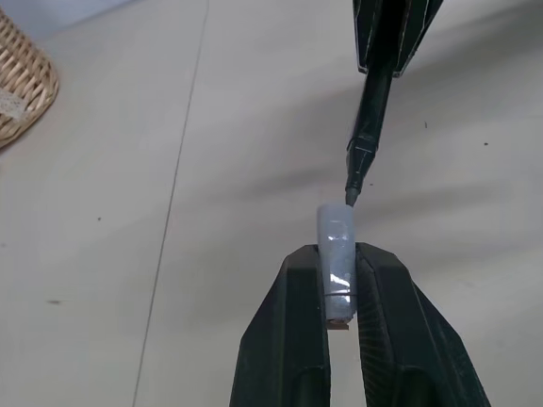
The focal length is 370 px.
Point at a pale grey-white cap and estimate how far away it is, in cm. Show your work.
Pixel: (337, 254)
Opposite edges: (334, 204), (341, 324)
Size in the image = sqrt((341 - 334)^2 + (324 - 204)^2) = 120 px
Real size ≈ 3.1 cm
Distance = focal length * real size / size in the image = 370 * 3.1 / 120 = 9.6 cm
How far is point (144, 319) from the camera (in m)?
0.250
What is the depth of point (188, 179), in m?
0.311
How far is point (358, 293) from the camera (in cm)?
8.7
